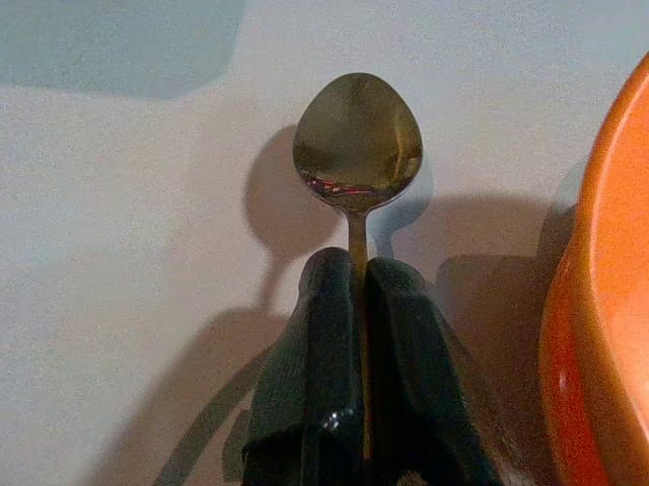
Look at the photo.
- If I'm looking through this camera, how far away is the metal spoon at [357, 137], in centimeters? Leave out the unit.
= 13
- If I'm looking through this camera, how far away is the spot at [222, 270], in centimeters? Leave out the unit.
= 12
- If I'm looking through this camera, how far away is the spot at [230, 447], in centimeters? Leave out the unit.
= 10
- If I'm looking through this camera, how far away is the spot at [86, 72], in centimeters? Leave out the unit.
= 16
- If I'm looking through this camera, how far away is the spot at [446, 355], in centimeters? Leave out the unit.
= 6
